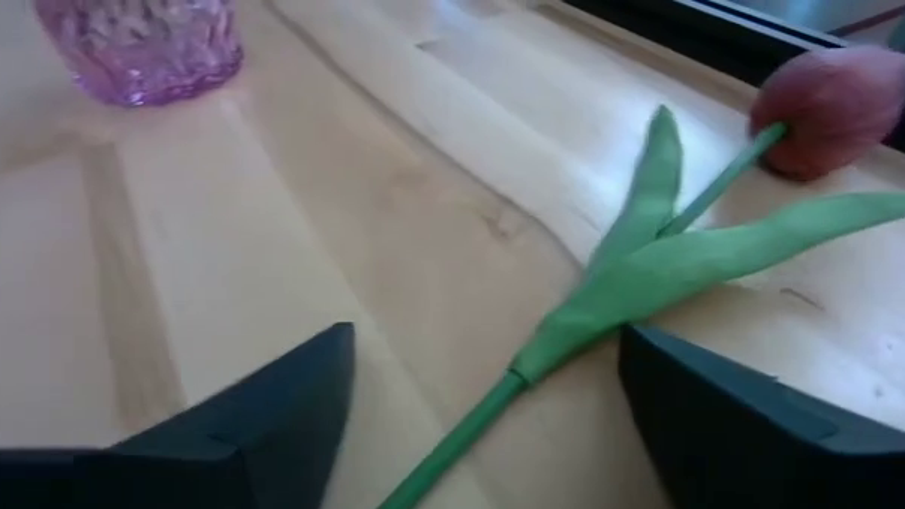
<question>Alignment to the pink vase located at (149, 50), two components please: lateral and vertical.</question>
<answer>left by 12.6cm; up by 6.8cm</answer>
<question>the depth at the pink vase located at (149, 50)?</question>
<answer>approx. 18.2cm</answer>
